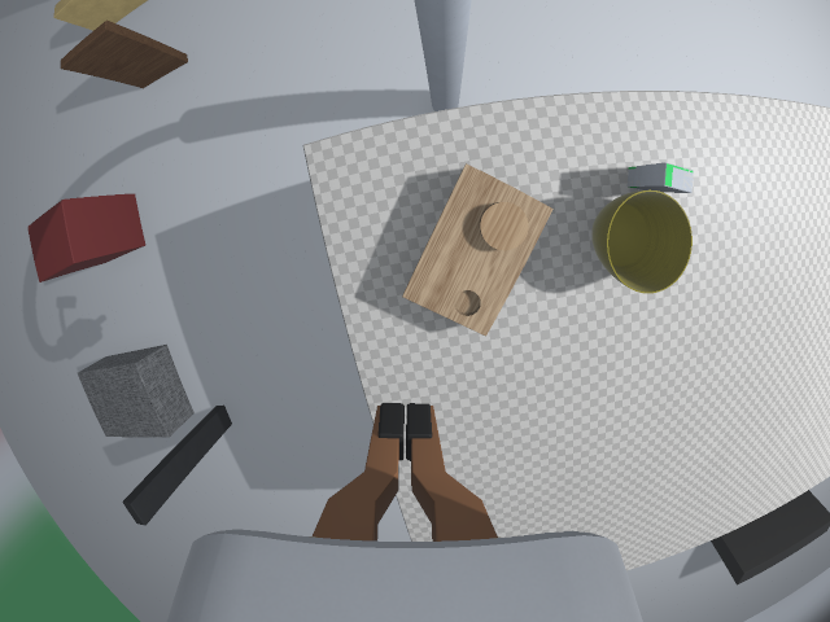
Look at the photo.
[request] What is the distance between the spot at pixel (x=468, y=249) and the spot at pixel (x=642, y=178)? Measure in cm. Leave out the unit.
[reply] 20.8
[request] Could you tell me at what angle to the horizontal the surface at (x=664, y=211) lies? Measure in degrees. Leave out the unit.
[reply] 81
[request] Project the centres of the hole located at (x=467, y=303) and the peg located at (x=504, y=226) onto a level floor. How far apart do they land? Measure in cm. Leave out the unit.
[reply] 8.5
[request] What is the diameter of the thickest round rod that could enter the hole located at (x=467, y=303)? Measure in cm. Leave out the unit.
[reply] 2.7
